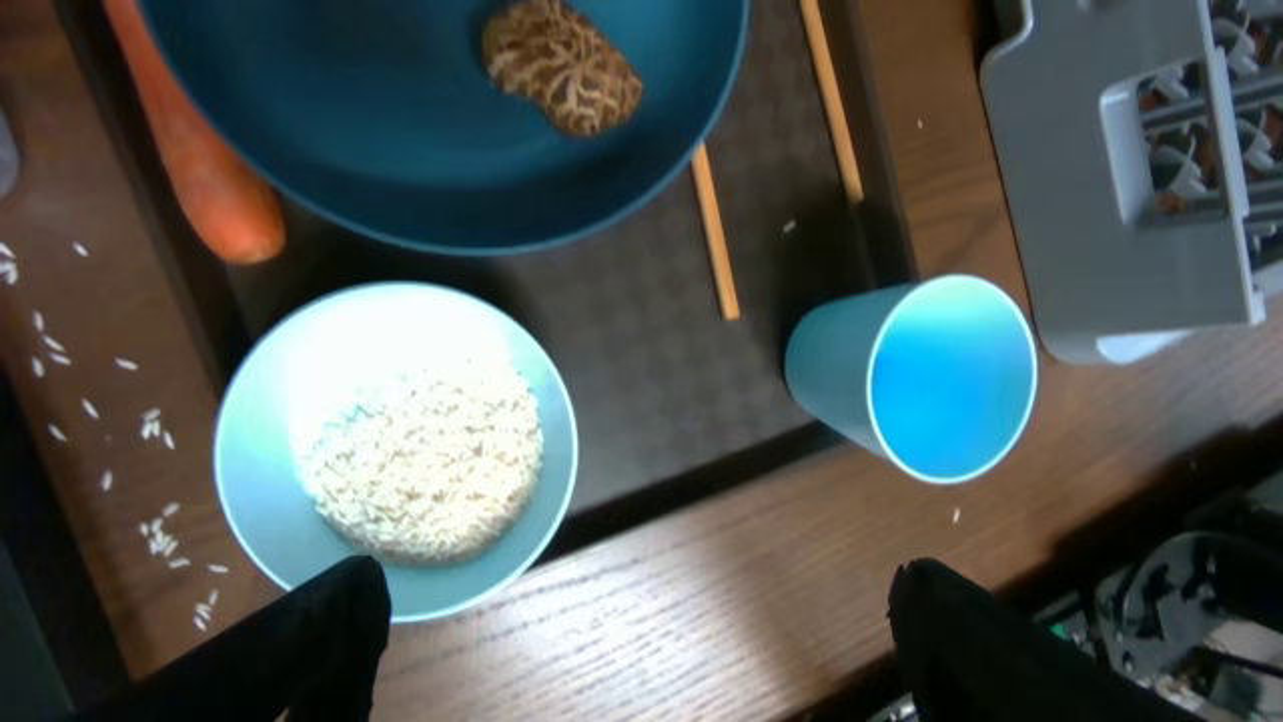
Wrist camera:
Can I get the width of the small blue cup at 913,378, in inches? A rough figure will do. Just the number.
4

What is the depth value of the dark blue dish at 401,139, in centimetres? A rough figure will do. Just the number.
26

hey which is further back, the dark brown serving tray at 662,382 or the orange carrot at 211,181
dark brown serving tray

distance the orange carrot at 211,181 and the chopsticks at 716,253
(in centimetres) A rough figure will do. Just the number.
19

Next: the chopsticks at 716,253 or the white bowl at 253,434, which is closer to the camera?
white bowl

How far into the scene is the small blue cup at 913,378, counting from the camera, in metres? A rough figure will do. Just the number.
0.29

